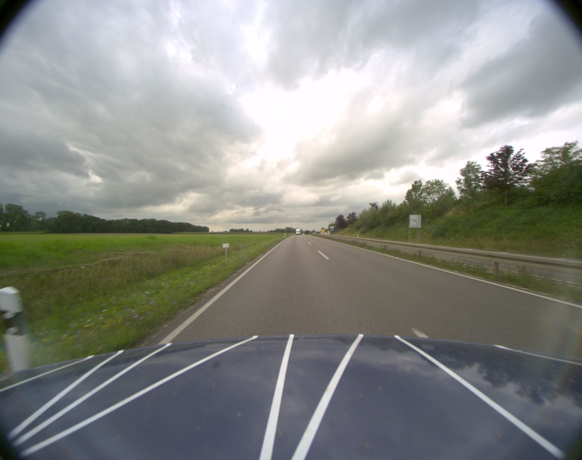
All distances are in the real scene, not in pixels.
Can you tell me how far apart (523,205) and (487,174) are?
5.89 m

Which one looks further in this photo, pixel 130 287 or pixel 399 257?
pixel 399 257

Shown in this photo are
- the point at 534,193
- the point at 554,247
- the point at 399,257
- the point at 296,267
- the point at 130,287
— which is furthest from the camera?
the point at 534,193

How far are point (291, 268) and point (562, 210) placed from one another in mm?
26814

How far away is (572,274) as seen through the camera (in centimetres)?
458

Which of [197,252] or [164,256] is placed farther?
[197,252]

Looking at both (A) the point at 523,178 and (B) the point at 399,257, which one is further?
(A) the point at 523,178

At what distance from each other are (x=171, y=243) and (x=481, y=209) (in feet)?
125

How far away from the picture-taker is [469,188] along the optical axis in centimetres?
2823

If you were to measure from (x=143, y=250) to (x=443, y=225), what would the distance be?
34.5 meters

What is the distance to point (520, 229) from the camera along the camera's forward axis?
1997 cm

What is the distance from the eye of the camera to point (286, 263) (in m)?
10.4

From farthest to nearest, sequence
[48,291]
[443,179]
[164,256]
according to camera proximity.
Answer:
[443,179]
[164,256]
[48,291]

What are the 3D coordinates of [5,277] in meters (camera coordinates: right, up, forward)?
(-7.18, -1.12, 5.11)

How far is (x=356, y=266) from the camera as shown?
29.9 feet

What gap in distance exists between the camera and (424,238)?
31.6m

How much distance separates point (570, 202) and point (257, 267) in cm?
2934

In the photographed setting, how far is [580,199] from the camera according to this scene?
17.7m

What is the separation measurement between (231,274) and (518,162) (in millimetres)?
36558

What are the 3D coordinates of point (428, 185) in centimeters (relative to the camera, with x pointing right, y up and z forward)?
(2626, 904, 3928)

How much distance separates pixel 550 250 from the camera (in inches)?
613

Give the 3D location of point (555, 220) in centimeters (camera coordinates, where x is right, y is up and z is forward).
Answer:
(2308, 104, 1788)

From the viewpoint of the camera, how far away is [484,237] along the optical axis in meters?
22.4
